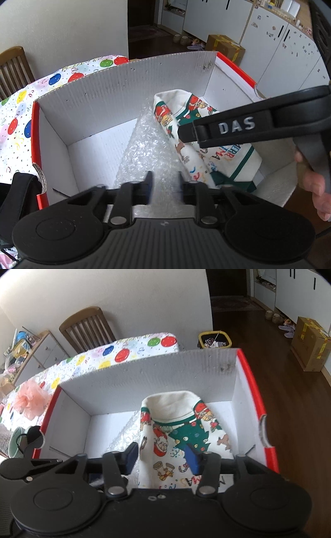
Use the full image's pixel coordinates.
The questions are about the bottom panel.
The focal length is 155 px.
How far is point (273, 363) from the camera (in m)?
1.060
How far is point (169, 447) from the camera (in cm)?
20.1
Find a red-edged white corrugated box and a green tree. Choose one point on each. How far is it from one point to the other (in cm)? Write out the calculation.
Red-edged white corrugated box: pixel (145, 376), depth ≈ 19.4 cm
Green tree: pixel (180, 434), depth ≈ 21.4 cm
Offset across the image ≈ 9.1 cm
Depth offset = 21.4 - 19.4 = 2.0 cm
Straight-line distance = √(offset across the image² + depth offset²) = √(9.1² + 2.0²) = 9.3 cm
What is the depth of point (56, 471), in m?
0.070
